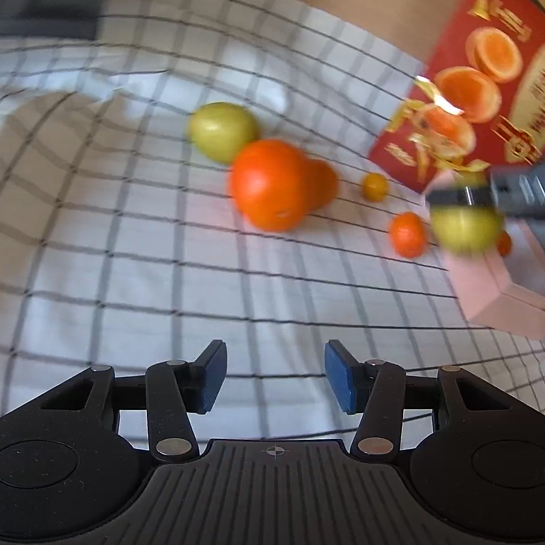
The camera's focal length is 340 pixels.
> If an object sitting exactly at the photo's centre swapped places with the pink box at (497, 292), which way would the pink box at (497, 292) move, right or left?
left
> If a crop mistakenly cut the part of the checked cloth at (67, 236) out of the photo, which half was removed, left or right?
left
